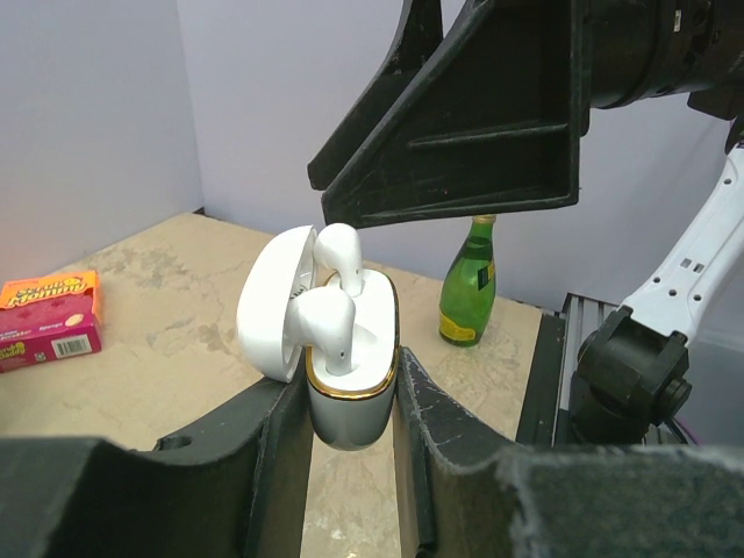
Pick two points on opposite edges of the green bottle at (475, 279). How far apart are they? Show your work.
True size ≈ 6.2 cm
Edges: (447, 274), (496, 284)
Size in the image = √((496 − 447)² + (284 − 274)²) = 50 px
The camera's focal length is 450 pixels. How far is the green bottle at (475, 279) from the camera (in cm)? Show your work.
Depth = focal length × true size ÷ size in the image = 450 × 6.2 ÷ 50 = 55.8 cm
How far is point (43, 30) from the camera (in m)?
0.595
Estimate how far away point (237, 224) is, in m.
0.939
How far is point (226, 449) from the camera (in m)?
0.066
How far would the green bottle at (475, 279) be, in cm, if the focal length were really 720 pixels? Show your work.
Depth = focal length × true size ÷ size in the image = 720 × 6.2 ÷ 50 = 89.3 cm
